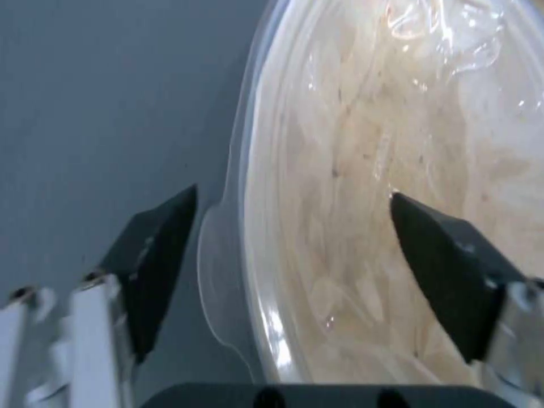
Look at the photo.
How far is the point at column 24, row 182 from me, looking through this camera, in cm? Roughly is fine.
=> 13 cm
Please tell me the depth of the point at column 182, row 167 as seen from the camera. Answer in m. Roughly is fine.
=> 0.15 m
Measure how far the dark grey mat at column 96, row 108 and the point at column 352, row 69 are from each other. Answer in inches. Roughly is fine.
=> 6 in
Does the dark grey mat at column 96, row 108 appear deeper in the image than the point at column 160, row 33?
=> No
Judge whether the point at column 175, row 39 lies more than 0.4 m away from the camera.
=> No
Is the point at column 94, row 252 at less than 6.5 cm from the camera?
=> No
